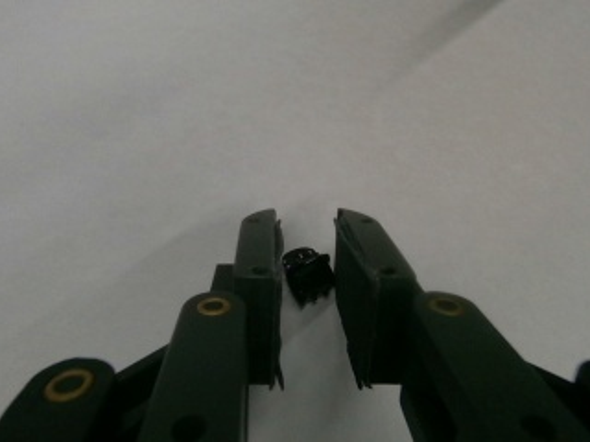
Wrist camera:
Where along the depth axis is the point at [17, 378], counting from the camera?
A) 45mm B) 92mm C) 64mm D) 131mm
B

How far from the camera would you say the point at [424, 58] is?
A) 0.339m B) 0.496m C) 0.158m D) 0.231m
C

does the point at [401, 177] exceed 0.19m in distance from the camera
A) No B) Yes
A

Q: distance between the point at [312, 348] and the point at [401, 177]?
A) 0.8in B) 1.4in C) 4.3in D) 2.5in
D

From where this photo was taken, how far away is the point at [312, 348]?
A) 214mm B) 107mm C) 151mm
B

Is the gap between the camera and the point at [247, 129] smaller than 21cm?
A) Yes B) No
A

